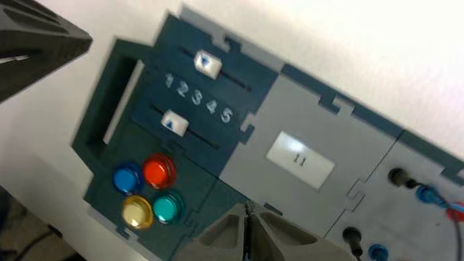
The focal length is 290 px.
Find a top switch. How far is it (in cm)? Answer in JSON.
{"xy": [207, 63], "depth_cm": 22.5}
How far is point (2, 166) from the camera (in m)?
0.436
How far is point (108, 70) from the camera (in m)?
0.266
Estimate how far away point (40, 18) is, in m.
0.156
